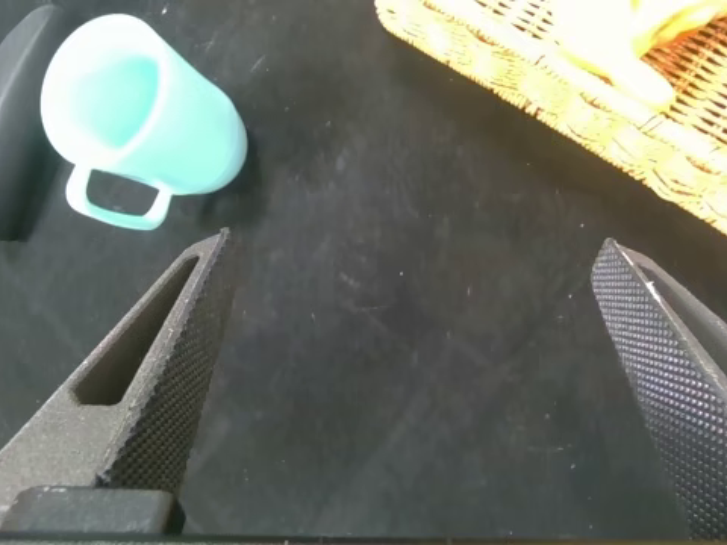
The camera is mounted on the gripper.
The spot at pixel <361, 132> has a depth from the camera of 314 mm.
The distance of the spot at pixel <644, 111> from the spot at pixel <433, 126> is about 126 mm.
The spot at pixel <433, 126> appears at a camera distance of 301 mm.
